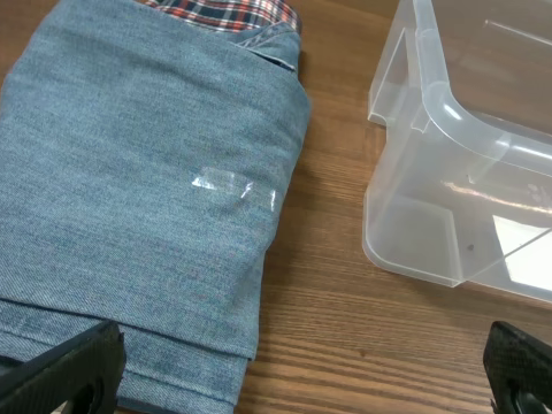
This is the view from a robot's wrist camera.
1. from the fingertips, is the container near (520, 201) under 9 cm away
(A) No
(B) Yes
A
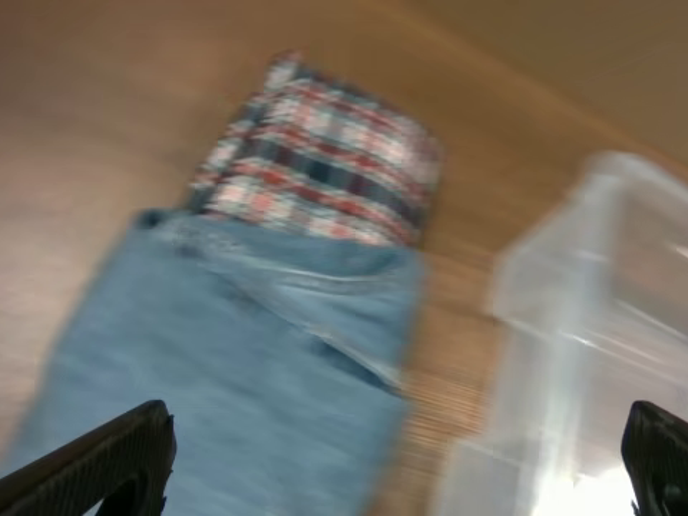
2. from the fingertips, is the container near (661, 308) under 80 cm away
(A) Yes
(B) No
A
